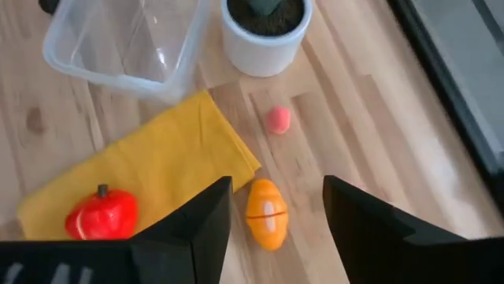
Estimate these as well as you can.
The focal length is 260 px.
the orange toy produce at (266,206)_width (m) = 0.043
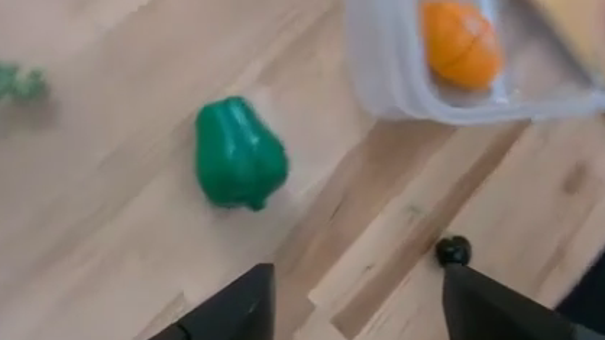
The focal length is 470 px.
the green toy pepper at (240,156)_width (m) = 0.044
